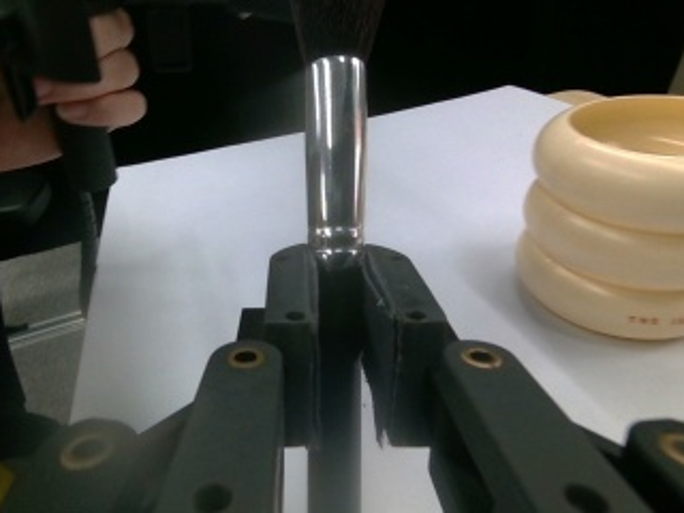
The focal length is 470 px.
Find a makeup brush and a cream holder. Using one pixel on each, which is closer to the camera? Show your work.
Makeup brush: pixel (336, 24), depth ≈ 9.0 cm
Cream holder: pixel (633, 251), depth ≈ 20.6 cm
Depths: 9.0 < 20.6
Answer: makeup brush
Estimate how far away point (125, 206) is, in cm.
43.8
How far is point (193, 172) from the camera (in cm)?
48.3
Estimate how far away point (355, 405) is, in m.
0.088
